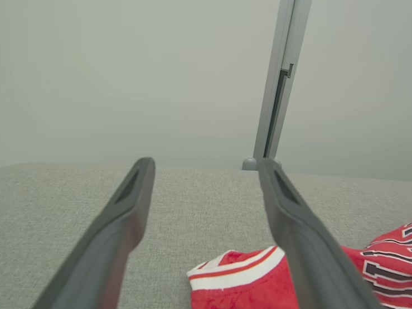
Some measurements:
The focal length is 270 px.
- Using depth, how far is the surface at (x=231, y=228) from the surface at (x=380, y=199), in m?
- About 0.249 m
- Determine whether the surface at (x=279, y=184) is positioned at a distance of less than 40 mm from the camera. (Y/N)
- N
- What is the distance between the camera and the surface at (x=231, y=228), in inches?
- About 12.5 in
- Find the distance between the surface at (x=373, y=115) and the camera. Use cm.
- About 71.3 cm
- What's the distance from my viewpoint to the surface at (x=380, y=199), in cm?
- About 40.1 cm
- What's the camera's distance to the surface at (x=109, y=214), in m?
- About 0.077 m
